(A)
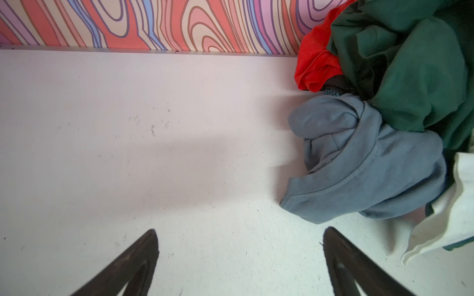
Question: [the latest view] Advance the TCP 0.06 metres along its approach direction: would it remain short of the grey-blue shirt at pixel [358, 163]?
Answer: Yes

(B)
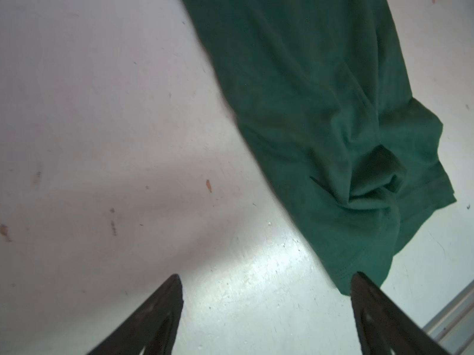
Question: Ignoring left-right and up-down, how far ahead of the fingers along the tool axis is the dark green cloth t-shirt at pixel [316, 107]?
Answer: 0.121 metres

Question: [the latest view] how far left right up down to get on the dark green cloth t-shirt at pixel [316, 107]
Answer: Right by 0.049 metres, up by 0.058 metres

